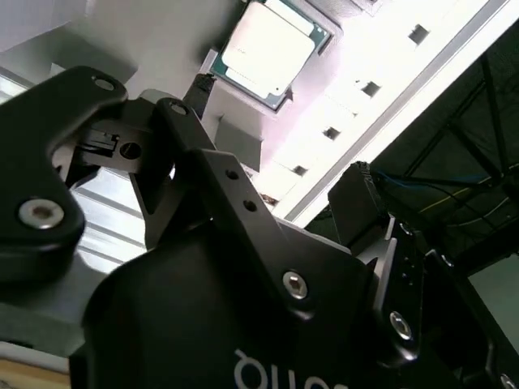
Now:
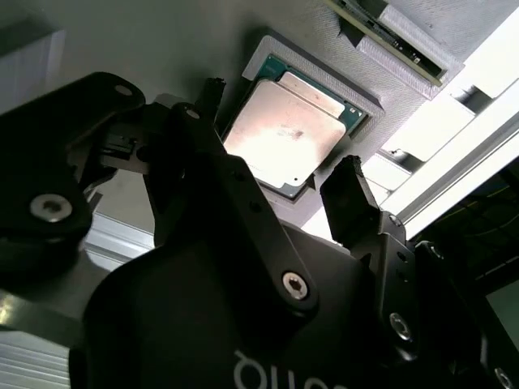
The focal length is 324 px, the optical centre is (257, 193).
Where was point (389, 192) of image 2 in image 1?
[353, 115]
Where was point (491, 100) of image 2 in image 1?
[428, 32]
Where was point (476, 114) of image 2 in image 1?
[417, 44]
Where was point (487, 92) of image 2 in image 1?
[424, 25]
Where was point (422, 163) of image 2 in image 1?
[379, 87]
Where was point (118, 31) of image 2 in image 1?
out of view
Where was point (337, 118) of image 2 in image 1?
[308, 36]
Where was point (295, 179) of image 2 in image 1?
[277, 89]
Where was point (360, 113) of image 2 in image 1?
[325, 33]
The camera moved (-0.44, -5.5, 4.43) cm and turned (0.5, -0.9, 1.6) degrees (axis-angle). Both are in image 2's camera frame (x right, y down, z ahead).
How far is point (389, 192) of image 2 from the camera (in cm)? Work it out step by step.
Same point in image 1: (353, 115)
Lens distortion: small
Corrected for the turn = (353, 115) rotated by (-0.5, 0.9, -1.6) degrees = (356, 115)
Shift in y = 115 - 192 = -77 px
Pixels from centre = 115 - 193 = -78 px
Depth = (focal length · move down - pixels from centre · move ahead) / shift = (324 · (-5.5) - (-78) · 4.43) / (-77) = (-1782 - (-345.54)) / (-77) = -1436.46 / (-77) = 18.7 cm
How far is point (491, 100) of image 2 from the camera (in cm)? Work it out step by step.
Same point in image 1: (428, 32)
Lens distortion: small
Corrected for the turn = (428, 32) rotated by (-0.5, 0.9, -1.6) degrees = (429, 29)
Shift in y = 29 - 100 = -71 px
Pixels from centre = 29 - 193 = -164 px
Depth = (focal length · move down - pixels from centre · move ahead) / shift = (324 · (-5.5) - (-164) · 4.43) / (-71) = (-1782 - (-726.52)) / (-71) = -1055.48 / (-71) = 14.9 cm
